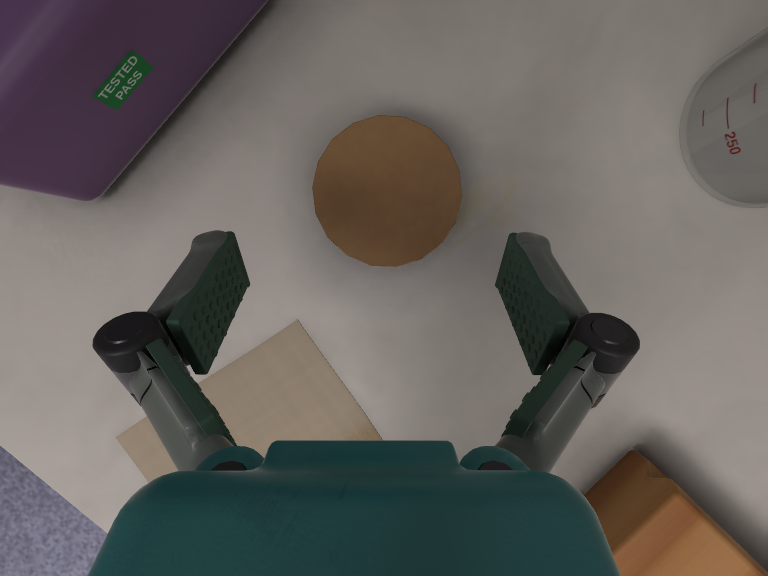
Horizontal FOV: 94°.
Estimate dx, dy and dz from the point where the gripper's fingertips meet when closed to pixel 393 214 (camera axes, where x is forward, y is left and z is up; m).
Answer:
(0.062, -0.009, 0.029)

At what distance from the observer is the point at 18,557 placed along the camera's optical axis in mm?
1204

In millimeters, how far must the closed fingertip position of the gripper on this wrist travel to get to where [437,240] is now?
73

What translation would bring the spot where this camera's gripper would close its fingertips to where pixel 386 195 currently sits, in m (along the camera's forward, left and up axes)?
(0.061, -0.006, 0.039)

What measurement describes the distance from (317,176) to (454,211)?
0.252 feet

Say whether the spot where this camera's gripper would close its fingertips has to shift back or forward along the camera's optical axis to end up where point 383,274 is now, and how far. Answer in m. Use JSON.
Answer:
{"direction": "forward", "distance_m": 0.104}

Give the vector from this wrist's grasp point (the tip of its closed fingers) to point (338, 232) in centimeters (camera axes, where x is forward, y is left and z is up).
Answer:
(6.2, 2.1, 1.9)

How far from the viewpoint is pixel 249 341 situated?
0.24m

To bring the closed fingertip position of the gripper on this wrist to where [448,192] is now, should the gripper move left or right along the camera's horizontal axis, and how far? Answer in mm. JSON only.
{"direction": "right", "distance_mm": 39}

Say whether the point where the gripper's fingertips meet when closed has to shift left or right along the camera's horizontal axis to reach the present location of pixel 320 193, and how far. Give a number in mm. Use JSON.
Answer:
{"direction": "left", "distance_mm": 30}

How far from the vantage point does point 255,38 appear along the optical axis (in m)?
0.23

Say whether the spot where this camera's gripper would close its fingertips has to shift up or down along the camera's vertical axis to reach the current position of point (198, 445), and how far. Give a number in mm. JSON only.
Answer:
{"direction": "down", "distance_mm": 44}

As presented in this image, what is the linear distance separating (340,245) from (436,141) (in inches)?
3.01

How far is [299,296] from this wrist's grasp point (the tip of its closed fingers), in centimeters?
11.8

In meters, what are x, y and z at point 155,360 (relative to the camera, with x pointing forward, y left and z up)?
(0.085, 0.054, -0.017)

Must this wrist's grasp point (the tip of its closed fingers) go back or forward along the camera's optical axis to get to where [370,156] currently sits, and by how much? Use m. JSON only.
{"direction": "forward", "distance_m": 0.059}

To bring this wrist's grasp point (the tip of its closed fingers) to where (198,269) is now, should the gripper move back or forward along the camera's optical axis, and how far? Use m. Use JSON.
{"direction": "back", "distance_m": 0.026}

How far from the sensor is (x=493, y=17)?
228 mm

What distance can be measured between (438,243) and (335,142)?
0.08 m

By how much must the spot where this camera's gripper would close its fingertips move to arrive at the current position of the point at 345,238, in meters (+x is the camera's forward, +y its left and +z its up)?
(0.062, 0.017, 0.016)
